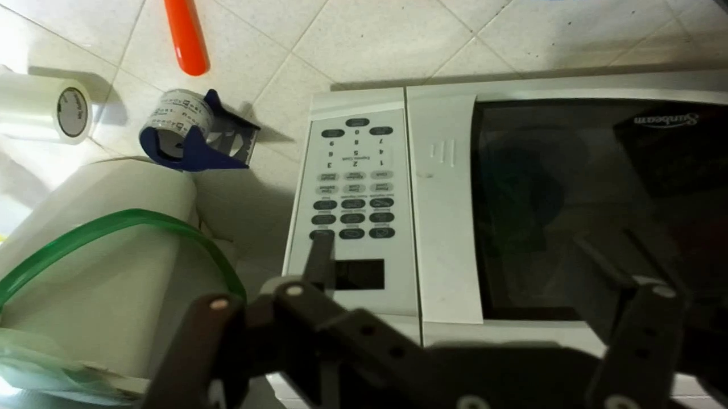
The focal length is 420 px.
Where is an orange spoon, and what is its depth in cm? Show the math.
Location: (185, 30)
Edge pixels: (172, 40), (201, 33)
Size in pixels = √((201 - 172)² + (40 - 33)²) = 30 px
Real size ≈ 2.3 cm
Distance = focal length · real size / size in pixels = 420 · 2.3 / 30 = 32.2 cm
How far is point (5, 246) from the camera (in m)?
0.365
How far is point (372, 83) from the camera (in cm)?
37.8
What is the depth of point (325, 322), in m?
0.095
